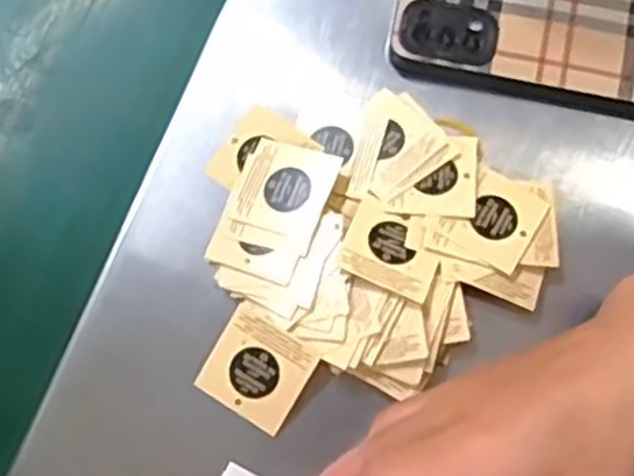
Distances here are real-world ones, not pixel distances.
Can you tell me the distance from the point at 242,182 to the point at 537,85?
15.3cm

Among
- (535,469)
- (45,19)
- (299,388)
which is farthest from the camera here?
(45,19)

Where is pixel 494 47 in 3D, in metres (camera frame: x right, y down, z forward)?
(0.087, -0.094, 0.414)

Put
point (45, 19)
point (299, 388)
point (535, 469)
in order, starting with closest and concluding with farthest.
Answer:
point (535, 469), point (299, 388), point (45, 19)

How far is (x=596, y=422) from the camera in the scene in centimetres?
29.6

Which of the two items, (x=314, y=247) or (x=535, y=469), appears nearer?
(x=535, y=469)

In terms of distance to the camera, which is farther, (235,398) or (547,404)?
(235,398)

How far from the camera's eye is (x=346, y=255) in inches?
14.99

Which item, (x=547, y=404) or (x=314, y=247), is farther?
(x=314, y=247)

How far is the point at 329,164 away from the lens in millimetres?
400

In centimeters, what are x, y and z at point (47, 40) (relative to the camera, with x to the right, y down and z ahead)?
(-14.5, -10.6, 44.9)

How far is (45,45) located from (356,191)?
188 millimetres

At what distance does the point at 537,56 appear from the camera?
1.361 feet

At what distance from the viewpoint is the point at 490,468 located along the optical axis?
0.30 m

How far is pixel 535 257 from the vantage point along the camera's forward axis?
392 millimetres

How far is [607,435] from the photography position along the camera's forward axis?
294 millimetres

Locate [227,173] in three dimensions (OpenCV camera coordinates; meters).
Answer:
(-0.044, -0.031, 0.409)

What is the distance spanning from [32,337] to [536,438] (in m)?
0.25

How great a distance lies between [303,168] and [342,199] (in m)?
0.02

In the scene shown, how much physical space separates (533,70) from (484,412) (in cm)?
18.8

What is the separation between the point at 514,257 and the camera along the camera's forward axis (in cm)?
39.1

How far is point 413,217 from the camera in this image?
0.39 m

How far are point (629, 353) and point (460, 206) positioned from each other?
0.12 m
